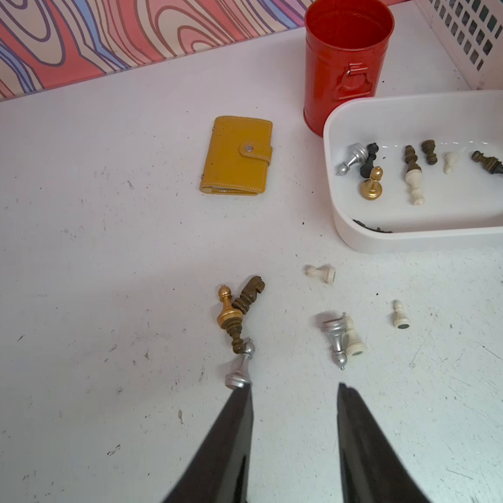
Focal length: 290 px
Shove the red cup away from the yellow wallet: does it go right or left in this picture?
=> right
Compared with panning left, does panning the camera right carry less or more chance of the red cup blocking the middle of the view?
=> more
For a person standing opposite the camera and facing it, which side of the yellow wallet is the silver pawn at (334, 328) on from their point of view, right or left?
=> left
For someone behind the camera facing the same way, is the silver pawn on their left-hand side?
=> no
